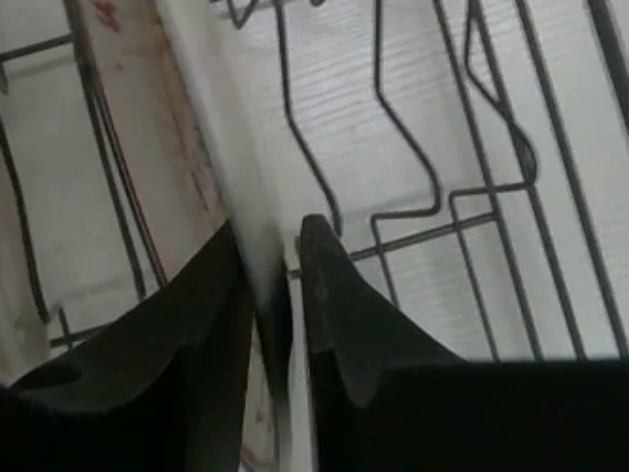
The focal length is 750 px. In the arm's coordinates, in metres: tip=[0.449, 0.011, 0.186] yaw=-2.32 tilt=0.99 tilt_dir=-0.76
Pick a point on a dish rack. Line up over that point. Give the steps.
Dish rack: at (482, 191)
Spot straight below the gripper: (291, 227)
Error right in the picture: about 0.077 m
Error up in the picture: about 0.013 m
Picture right, in the arm's axes = (cos(yaw), sin(yaw)) = (cos(-2.32), sin(-2.32)) = (-0.681, -0.732)
Picture up, in the arm's axes = (-sin(yaw), cos(yaw)) = (0.732, -0.681)
Move = error right * picture right + error up * picture up = 0.077 * (-0.681, -0.732) + 0.013 * (0.732, -0.681) = (-0.043, -0.065) m
New position = tip + move = (0.449, 0.011) + (-0.043, -0.065) = (0.406, -0.054) m
Distance to move = sqrt((-0.043)^2 + (-0.065)^2) = 0.078 m
Lined up before the move (within 0.02 m)? 0.078 >= 0.02, so no
